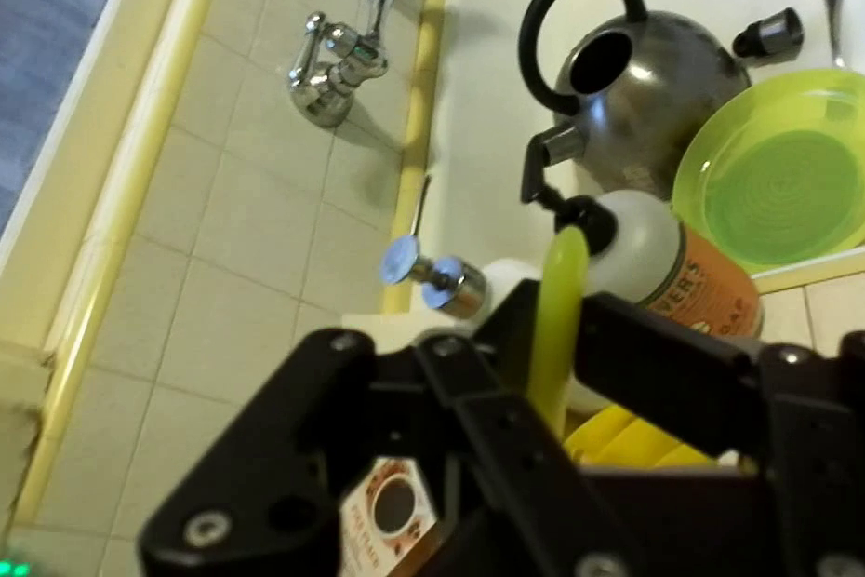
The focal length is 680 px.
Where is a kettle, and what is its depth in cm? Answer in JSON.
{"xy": [649, 77], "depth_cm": 65.0}
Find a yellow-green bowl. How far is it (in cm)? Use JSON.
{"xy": [790, 175], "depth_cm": 56.3}
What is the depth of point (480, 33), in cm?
85.7
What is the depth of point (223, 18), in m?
0.662
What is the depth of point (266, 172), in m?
0.644
